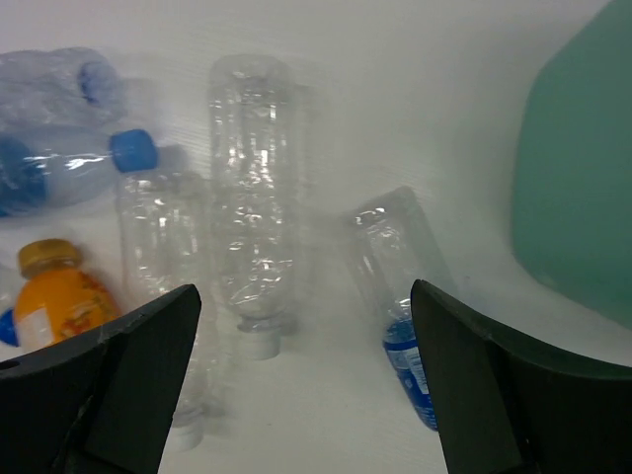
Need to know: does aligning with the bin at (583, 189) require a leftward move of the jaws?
no
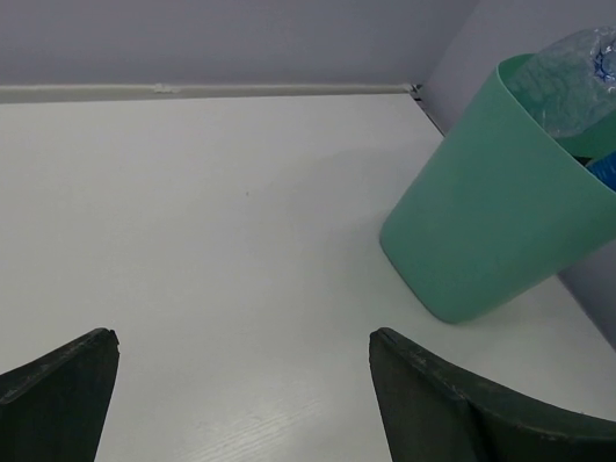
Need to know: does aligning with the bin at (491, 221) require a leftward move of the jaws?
no
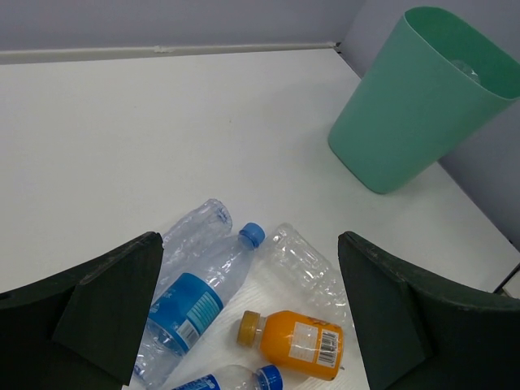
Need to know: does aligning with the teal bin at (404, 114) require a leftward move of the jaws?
no
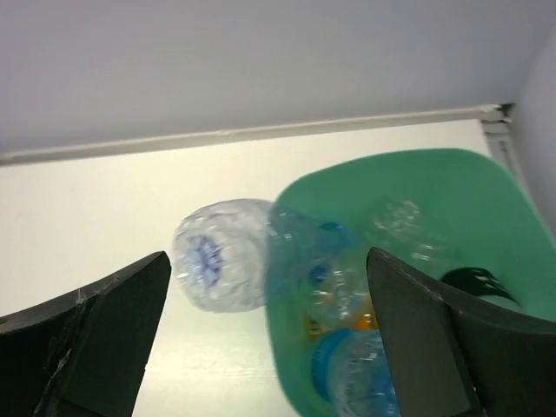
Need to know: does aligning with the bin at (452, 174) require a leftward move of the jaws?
no
